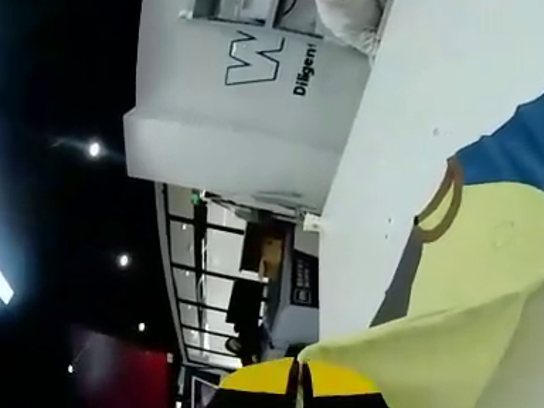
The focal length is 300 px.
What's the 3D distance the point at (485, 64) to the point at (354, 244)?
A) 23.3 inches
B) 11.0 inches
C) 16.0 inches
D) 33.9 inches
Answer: A) 23.3 inches
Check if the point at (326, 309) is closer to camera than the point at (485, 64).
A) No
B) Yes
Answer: A) No
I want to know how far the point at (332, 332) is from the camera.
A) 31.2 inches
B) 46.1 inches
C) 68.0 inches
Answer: A) 31.2 inches
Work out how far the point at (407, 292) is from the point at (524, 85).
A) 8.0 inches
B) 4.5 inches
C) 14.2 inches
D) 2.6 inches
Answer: C) 14.2 inches
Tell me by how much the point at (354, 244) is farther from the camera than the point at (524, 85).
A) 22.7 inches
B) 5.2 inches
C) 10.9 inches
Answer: A) 22.7 inches
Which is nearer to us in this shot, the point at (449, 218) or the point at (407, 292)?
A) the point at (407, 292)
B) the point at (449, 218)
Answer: B) the point at (449, 218)
